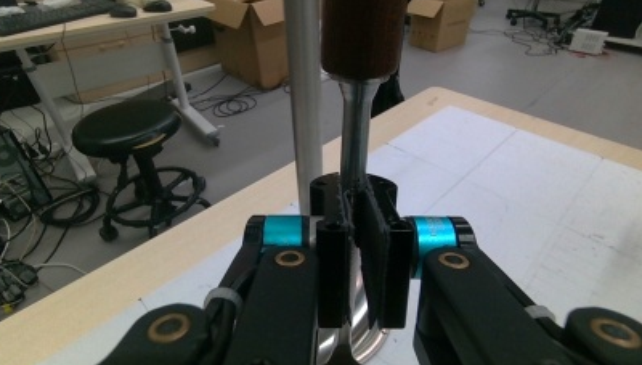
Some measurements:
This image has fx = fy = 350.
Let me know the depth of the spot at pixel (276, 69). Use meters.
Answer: approximately 2.30 metres
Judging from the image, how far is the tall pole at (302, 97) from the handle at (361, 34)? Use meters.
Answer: approximately 0.11 metres
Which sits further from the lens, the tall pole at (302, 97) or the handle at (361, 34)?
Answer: the tall pole
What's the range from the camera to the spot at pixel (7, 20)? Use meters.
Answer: approximately 1.09 metres
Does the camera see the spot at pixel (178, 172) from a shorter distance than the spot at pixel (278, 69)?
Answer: yes
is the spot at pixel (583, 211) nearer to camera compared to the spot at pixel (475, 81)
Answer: yes
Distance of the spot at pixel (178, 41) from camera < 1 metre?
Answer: no
